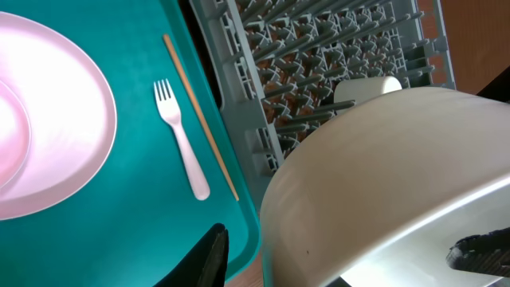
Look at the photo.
Q1. Where does the plate @ (x=53, y=76) sit laterally compared with the fingertips? (in metres)
A1. Left 0.205 meters

Q2. The chopstick @ (x=167, y=40), left or right of the fingertips, and how much? (in metres)
A2. Left 0.110 meters

Q3. How far forward, along the gripper's axis, is the fork @ (x=167, y=104) from the tips of the jaws? (in metres)
A3. 0.238 meters

Q4. Does reaching the fork @ (x=167, y=104) mean moving the hand left or right?
A4. Left

